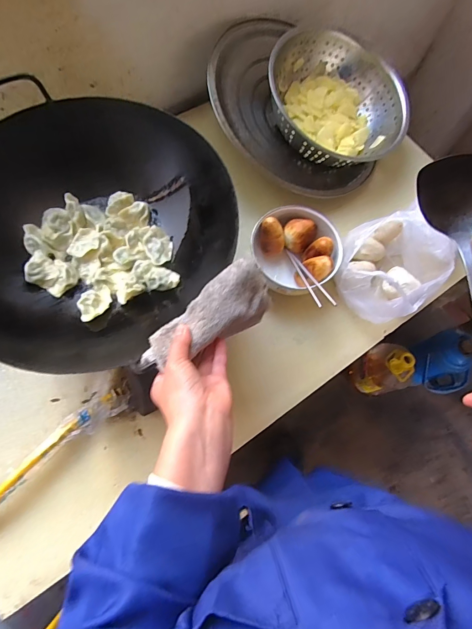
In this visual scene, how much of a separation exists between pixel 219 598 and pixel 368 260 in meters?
0.655

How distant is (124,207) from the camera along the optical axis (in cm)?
63.9

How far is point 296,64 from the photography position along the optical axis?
79.3 centimetres

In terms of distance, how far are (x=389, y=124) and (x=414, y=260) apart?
305 millimetres

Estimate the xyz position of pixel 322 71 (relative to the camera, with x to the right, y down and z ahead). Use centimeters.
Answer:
(20.0, -55.8, 82.9)

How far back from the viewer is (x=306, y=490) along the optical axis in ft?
1.690

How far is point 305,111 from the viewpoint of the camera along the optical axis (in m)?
0.811

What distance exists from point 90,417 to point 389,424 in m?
1.187

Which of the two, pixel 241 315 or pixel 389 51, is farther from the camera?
pixel 389 51

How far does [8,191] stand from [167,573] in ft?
1.943

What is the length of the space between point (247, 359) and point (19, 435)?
0.422 metres

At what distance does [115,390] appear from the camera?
63.5 centimetres

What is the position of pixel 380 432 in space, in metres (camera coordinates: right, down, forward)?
(0.540, 0.440, 1.345)

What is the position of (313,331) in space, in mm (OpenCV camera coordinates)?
(155, 33, 721)

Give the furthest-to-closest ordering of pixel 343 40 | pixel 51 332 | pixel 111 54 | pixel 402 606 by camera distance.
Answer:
pixel 343 40 → pixel 111 54 → pixel 51 332 → pixel 402 606

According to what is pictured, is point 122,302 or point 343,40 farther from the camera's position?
point 343,40

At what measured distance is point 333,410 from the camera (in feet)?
4.490

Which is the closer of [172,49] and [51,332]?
[51,332]

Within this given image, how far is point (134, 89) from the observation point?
766 mm

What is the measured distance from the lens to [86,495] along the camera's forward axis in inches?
24.11

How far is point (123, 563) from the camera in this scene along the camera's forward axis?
28.6 centimetres

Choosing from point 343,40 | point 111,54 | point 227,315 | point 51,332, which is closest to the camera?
point 227,315

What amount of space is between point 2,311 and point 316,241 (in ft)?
1.808
